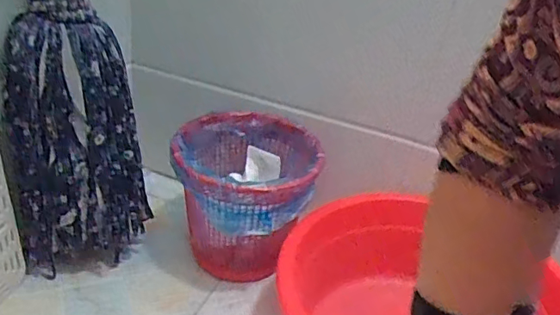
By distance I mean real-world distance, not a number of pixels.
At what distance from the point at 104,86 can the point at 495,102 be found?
61.8cm

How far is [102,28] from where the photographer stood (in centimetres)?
77.7

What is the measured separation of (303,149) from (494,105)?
2.361ft

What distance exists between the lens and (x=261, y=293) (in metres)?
0.926

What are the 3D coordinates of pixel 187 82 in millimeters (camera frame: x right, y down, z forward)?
(-189, -154, 1083)

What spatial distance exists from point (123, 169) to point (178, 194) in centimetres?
30.0

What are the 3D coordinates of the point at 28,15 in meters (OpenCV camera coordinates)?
(-0.341, -0.194, 0.721)

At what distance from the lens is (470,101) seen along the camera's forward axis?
0.307 m

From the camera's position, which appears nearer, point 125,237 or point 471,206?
point 471,206

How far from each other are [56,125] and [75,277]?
0.971ft

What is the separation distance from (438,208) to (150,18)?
0.712m

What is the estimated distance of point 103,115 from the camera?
78.8 centimetres

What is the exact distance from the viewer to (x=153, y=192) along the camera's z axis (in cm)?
113.7

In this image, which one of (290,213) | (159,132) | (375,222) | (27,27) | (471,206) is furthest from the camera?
(159,132)

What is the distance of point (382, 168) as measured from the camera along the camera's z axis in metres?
0.985

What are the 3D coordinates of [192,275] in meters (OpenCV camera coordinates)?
(-0.159, 0.216, 0.965)

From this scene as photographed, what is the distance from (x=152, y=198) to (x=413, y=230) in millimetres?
540

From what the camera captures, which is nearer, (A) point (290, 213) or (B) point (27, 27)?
(B) point (27, 27)

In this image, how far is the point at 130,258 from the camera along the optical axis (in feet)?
3.191

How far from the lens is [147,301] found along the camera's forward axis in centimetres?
88.9

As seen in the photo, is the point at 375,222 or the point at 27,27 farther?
the point at 375,222

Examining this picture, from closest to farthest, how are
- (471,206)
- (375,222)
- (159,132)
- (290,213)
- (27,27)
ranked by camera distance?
(471,206), (27,27), (290,213), (375,222), (159,132)

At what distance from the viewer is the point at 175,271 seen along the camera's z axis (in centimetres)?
96.6
